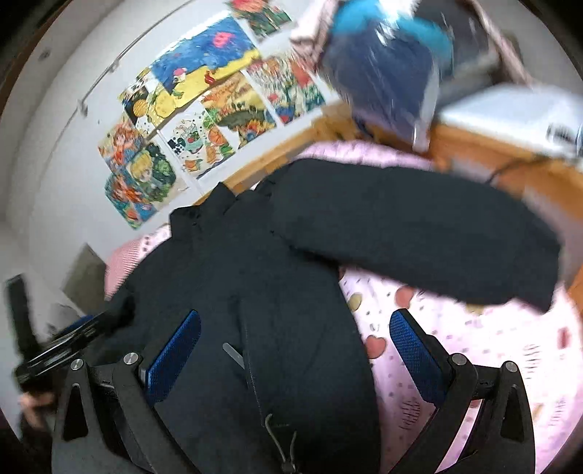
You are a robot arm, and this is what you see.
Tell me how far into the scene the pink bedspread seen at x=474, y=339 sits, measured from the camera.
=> 89 millimetres
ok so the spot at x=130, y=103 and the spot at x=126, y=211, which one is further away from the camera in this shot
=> The spot at x=126, y=211
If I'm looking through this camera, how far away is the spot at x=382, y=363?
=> 114 millimetres
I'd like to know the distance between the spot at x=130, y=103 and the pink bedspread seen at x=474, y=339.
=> 1446 millimetres
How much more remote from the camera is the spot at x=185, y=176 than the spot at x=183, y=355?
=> 958 millimetres
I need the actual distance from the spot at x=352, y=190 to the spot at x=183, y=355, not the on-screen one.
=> 181 millimetres
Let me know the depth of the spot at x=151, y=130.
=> 890 millimetres
